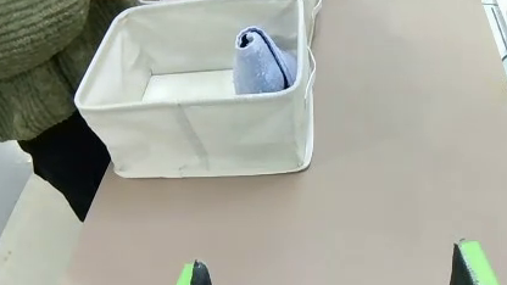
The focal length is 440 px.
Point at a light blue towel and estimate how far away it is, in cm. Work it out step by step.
Location: (266, 68)
Endpoints: (265, 33), (265, 91)
Span in pixels = 91 − 33 = 58 px
True span ≈ 6.6 cm
Depth = focal length × true span / span in pixels = 440 × 6.6 / 58 = 50.1 cm
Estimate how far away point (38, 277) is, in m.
1.469
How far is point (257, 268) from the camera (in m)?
0.497
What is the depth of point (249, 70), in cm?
47.9
